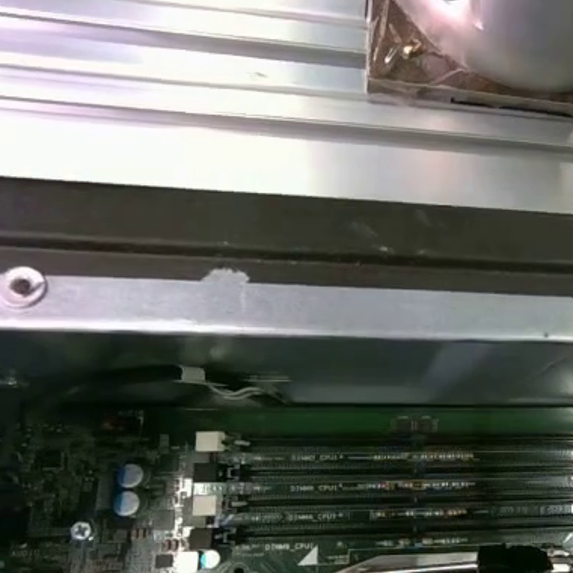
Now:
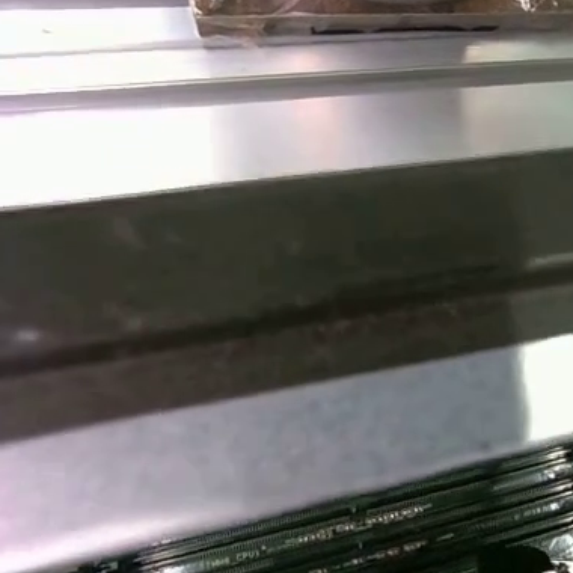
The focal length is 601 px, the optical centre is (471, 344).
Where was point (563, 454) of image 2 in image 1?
out of view
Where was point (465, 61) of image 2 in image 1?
[568, 141]
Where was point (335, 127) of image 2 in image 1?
[456, 174]
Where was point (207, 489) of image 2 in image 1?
[431, 322]
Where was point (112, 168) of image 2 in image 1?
[283, 179]
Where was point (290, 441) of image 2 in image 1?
[466, 312]
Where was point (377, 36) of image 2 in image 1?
[501, 112]
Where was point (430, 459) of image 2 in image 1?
[520, 334]
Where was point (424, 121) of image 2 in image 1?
[526, 183]
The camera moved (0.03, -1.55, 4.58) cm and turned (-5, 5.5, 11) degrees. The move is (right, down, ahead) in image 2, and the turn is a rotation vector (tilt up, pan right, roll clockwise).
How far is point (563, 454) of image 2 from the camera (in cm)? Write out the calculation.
Match in image 1: out of view, so can't triangulate
Depth ~ 18.9 cm
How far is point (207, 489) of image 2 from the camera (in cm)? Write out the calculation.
Match in image 1: (431, 322)
Lens distortion: small
Corrected for the turn = (431, 322) rotated by (5, -5.5, -11) degrees = (364, 283)
Disparity in y = 283 - 489 = -206 px
Pixels from centre = 283 - 344 = -61 px
Depth = (focal length * move down - pixels from centre * move ahead) / disparity = (601 * (-1.55) - (-61) * 4.58) / (-206) = (-931.55 - (-279.38)) / (-206) = -652.17 / (-206) = 3.2 cm
